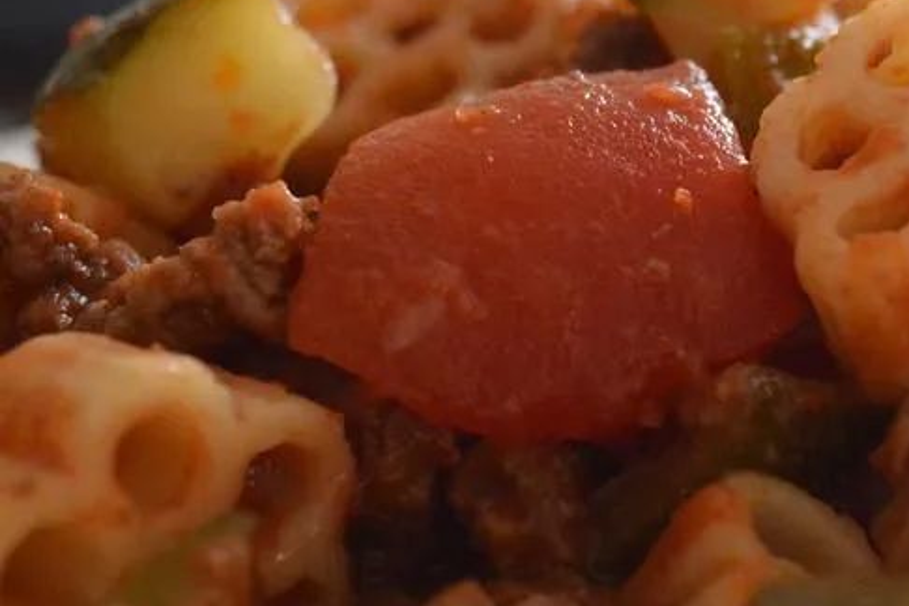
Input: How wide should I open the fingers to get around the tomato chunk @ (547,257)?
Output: Roughly 2.7 centimeters.
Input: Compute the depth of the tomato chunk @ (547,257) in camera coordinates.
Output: About 23.3 centimeters from the camera.
